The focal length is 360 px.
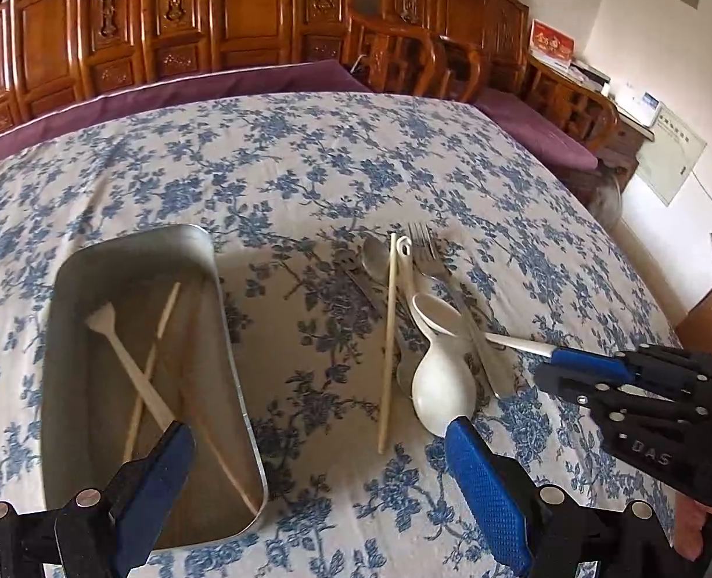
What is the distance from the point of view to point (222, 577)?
141mm

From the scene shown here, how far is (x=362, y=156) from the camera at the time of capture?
434 mm

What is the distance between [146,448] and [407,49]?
0.961 m

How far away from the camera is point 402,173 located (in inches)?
16.60

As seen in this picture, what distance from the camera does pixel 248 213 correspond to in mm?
330

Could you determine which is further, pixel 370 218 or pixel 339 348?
pixel 370 218

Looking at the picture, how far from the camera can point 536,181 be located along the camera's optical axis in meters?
0.505

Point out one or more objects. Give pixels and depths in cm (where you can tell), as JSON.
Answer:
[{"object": "white soup spoon", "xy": [438, 309], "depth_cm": 27.1}, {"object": "metal tray", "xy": [227, 350]}, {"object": "white flat-ended utensil", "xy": [130, 362], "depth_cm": 19.9}, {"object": "white rice scoop", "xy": [439, 386], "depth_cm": 22.0}, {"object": "metal spoon", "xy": [373, 257], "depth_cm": 30.6}]

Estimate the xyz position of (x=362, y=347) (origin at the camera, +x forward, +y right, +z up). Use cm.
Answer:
(25.6, 0.5, -4.2)

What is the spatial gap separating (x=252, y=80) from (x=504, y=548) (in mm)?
1084

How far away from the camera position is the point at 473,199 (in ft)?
1.365

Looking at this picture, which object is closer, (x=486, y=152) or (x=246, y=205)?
(x=246, y=205)

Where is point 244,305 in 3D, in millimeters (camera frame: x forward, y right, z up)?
(261, -84, -12)

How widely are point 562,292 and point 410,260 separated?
7.17 inches

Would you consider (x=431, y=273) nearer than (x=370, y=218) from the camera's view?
Yes

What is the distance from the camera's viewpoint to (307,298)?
0.276 meters

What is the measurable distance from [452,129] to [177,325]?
20.83 inches

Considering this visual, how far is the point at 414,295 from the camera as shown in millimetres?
294
